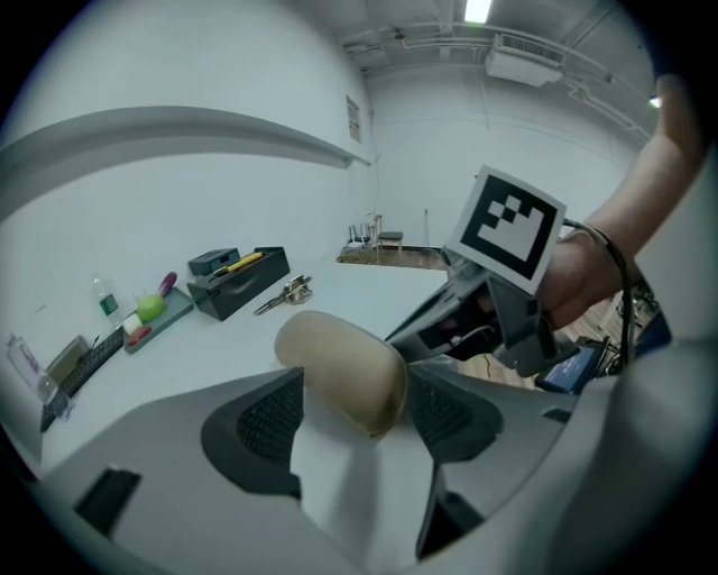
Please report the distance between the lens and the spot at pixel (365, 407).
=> Depth: 110 mm.
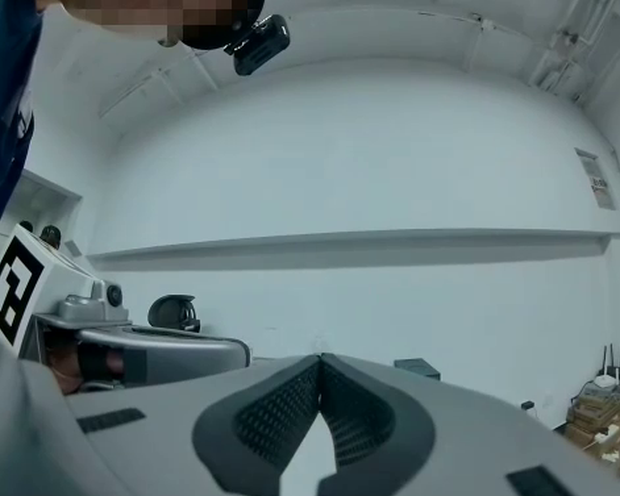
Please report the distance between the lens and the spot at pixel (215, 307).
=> Depth: 1140 mm.
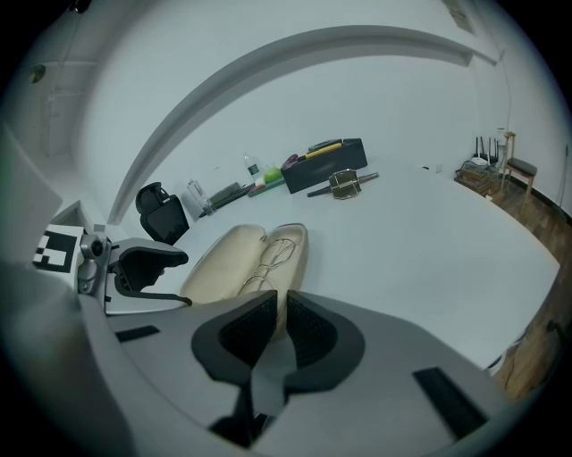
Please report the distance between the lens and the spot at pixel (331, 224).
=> Depth: 207 mm.
